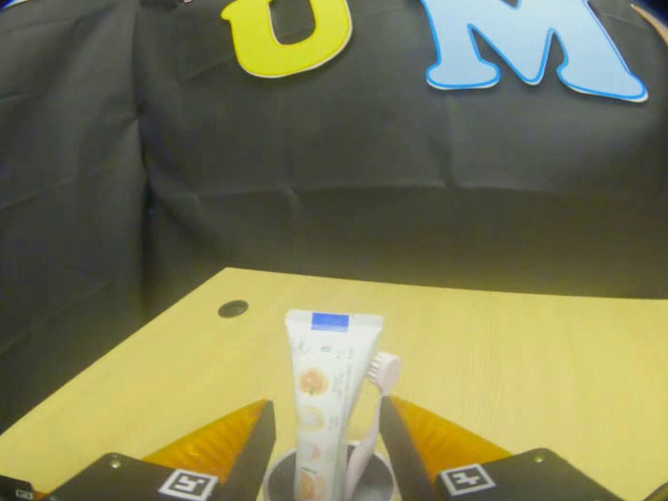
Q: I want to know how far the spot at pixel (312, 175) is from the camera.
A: Looks like 58.0cm.
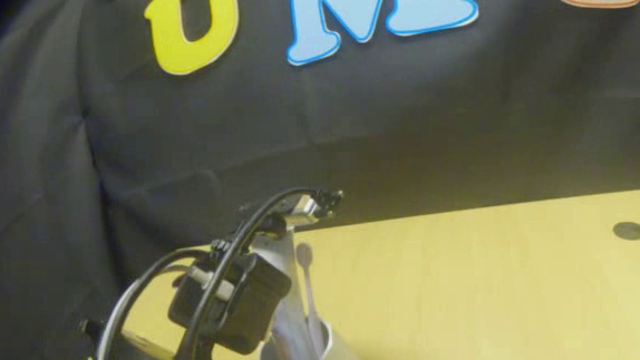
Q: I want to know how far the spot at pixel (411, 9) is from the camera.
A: Looks like 53.2cm.
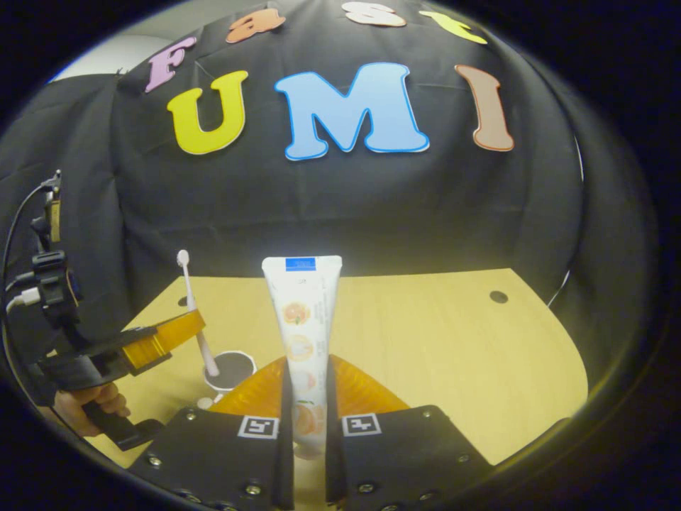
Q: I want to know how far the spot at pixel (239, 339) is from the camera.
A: Looks like 39.1cm.
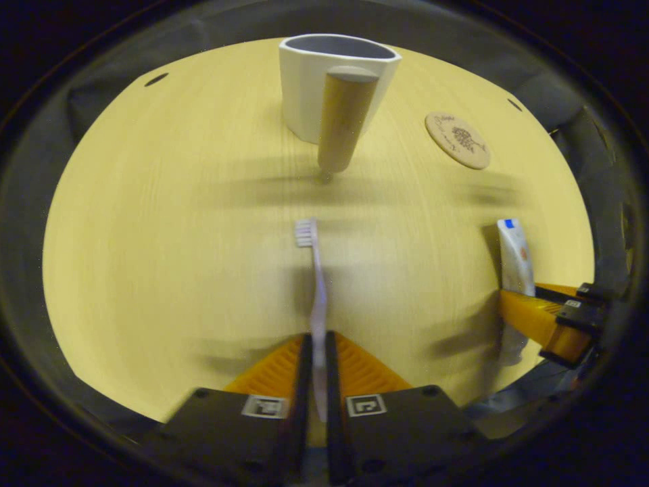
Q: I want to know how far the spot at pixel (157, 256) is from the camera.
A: Looks like 13.2cm.
